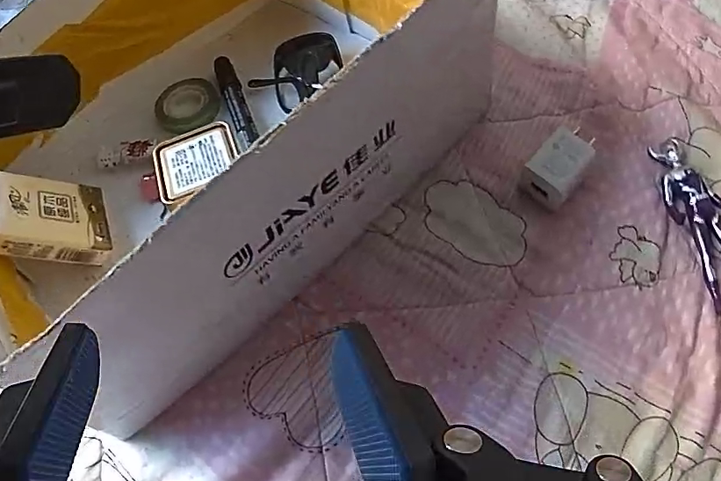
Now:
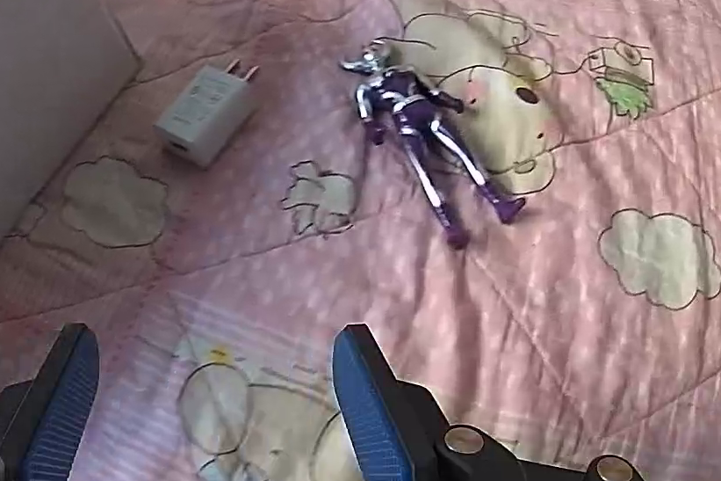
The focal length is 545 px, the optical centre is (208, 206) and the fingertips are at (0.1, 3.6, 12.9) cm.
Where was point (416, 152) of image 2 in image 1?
[702, 237]
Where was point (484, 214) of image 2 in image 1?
out of view
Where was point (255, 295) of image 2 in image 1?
[592, 323]
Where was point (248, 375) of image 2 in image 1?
[585, 385]
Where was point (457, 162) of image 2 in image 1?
out of view
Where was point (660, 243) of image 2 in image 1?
out of view
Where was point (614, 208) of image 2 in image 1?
out of view
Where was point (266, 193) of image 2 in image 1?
[599, 243]
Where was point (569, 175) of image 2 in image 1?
out of view
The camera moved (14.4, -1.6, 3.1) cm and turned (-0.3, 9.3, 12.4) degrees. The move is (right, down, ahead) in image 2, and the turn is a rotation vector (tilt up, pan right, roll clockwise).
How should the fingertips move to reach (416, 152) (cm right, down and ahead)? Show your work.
Same point in image 1: (702, 237)
Lens distortion: too large to triangulate
Depth by eye ≈ 21.6 cm
Right of the camera ≈ 8.7 cm
Down from the camera ≈ -2.3 cm
From the fingertips = (right, down, depth) - fingertips = (8.7, -2.3, 21.6) - (0.1, 3.6, 12.9) = (8.6, -5.9, 8.7) cm
If I closed now, would that point be between the fingertips? no
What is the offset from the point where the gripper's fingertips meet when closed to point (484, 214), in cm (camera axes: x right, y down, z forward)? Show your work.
Same point in image 1: out of view, so can't triangulate
Depth by eye ≈ 19.9 cm
Right of the camera ≈ 11.1 cm
Down from the camera ≈ 0.3 cm
From the fingertips = (right, down, depth) - fingertips = (11.1, 0.3, 19.9) - (0.1, 3.6, 12.9) = (11.0, -3.3, 7.0) cm
If I closed now, would that point be between the fingertips? no
